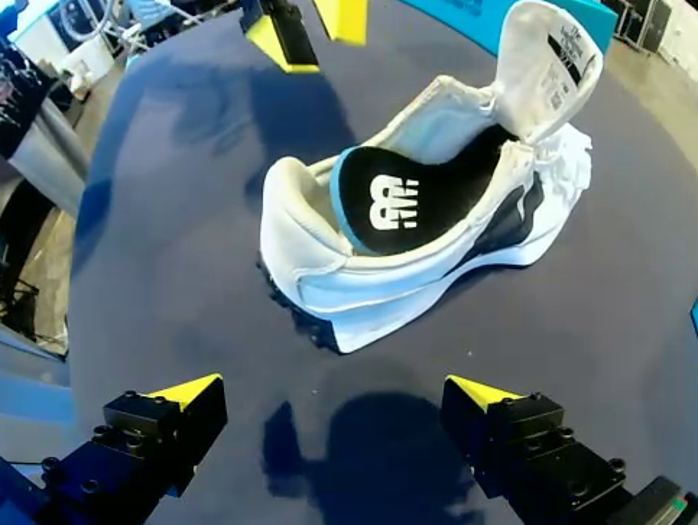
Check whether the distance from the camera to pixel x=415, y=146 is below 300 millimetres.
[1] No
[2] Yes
2
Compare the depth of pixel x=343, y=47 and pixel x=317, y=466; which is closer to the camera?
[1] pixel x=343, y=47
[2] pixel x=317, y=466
2
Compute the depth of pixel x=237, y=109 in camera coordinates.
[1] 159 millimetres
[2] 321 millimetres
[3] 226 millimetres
2
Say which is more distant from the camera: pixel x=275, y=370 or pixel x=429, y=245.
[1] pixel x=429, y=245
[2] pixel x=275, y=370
2
